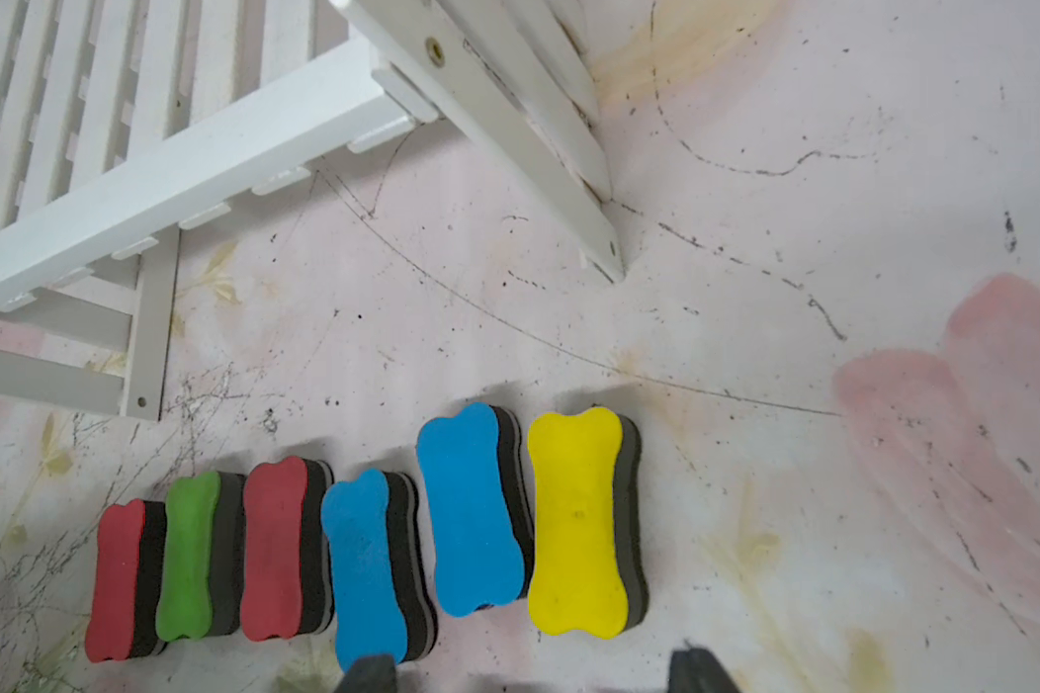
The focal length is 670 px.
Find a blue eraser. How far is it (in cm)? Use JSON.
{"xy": [464, 447], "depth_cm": 26.3}
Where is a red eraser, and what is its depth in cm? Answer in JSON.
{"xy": [121, 632], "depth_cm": 32.6}
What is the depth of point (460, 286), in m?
0.310
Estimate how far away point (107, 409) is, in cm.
36.8
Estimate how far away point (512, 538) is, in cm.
24.4
